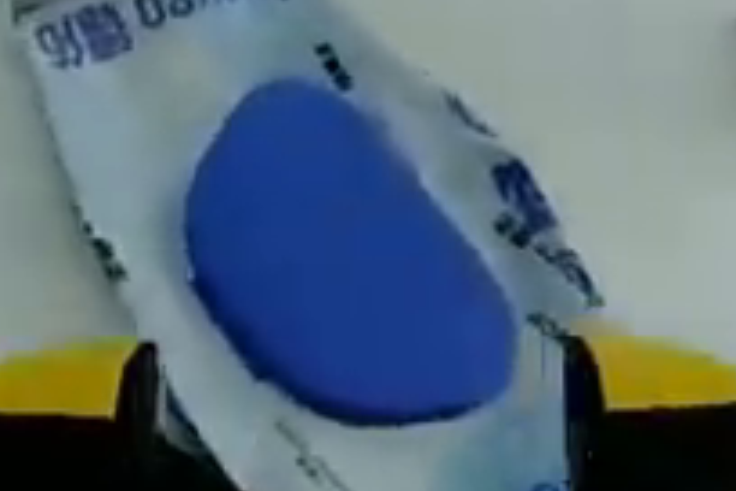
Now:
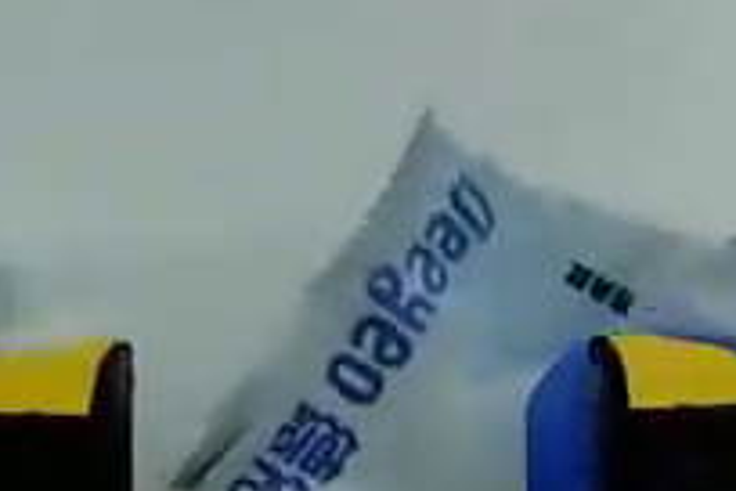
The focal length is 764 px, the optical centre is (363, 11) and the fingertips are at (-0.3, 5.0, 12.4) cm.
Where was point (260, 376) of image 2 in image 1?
out of view
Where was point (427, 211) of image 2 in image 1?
out of view
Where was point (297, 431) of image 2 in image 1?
[97, 17]
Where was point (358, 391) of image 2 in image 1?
[148, 17]
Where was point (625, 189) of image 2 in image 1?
[393, 29]
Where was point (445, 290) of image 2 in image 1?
[234, 1]
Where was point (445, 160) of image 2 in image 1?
out of view
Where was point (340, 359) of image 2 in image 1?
out of view
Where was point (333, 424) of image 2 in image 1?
[122, 29]
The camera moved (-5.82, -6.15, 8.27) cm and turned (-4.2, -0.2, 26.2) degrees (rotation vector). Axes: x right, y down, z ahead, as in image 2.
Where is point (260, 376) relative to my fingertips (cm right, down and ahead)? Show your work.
Match in image 1: out of view, so can't triangulate
Estimated depth ~ 15.5 cm
Right of the camera ~ -2.3 cm
Down from the camera ~ 8.1 cm
Offset = (right, down, depth) - fingertips = (-2.3, 8.1, 15.5) - (-0.3, 5.0, 12.4) = (-2.0, 3.1, 3.1) cm
Is that point where the fingertips would close? no
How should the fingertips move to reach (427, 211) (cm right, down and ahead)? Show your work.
Match in image 1: out of view, so can't triangulate
Estimated depth ~ 15.8 cm
Right of the camera = (x - centre x) * depth / focal length = (427 - 363) * 15.8 / 764 = 1.3 cm
Down from the camera = (y - centre y) * depth / focal length = (211 - 11) * 15.8 / 764 = 4.1 cm
Offset = (right, down, depth) - fingertips = (1.3, 4.1, 15.8) - (-0.3, 5.0, 12.4) = (1.6, -0.9, 3.4) cm
Is that point where the fingertips would close? no
